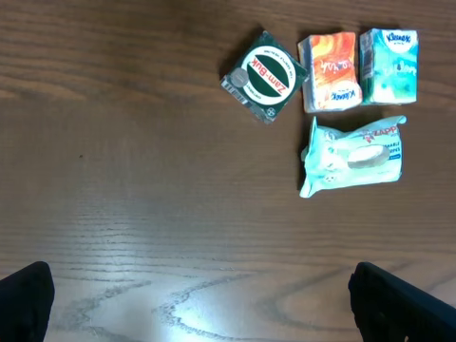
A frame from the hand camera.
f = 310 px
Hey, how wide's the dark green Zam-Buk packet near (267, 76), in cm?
6.1cm.
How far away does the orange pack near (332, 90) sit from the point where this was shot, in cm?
30.0cm.
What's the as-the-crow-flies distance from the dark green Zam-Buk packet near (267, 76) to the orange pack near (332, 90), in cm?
6.6cm.
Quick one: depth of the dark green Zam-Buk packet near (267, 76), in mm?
297mm.
